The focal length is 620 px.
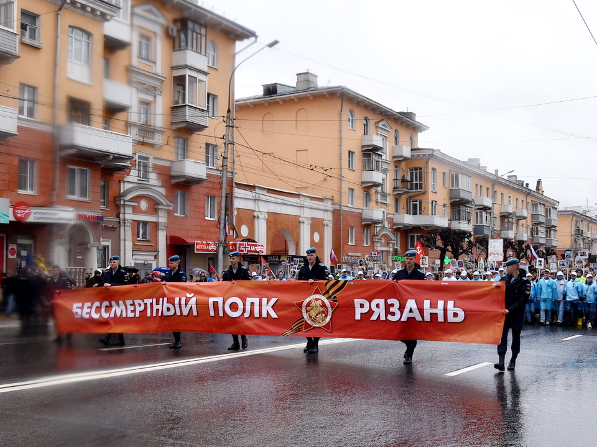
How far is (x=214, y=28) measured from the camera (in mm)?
2819

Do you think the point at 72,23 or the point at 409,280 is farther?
the point at 409,280

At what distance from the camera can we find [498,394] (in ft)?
26.7

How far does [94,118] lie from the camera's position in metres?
2.25

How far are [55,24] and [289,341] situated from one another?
12443mm

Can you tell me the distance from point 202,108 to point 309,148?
4880 cm

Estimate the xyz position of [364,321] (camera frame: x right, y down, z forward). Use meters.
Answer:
(1.17, 1.75, 11.07)

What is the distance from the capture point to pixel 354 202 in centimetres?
5270

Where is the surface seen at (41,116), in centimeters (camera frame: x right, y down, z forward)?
(-87, -37, 218)

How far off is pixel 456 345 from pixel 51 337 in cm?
1231

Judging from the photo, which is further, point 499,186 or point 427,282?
point 499,186

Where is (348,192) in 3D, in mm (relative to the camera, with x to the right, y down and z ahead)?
(4196, -2575, 51949)

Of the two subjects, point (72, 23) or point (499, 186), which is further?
point (499, 186)

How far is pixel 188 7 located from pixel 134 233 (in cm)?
578

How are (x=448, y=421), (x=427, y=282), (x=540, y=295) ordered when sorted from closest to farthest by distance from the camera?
(x=448, y=421) < (x=427, y=282) < (x=540, y=295)

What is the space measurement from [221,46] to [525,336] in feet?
49.7

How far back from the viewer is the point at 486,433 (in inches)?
243

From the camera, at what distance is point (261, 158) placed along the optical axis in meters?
52.4

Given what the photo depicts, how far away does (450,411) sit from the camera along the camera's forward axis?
7.10 metres

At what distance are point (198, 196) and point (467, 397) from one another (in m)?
4.27

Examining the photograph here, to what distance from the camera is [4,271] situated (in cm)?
289

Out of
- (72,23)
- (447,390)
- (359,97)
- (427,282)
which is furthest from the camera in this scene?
(359,97)

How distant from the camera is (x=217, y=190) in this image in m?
10.4
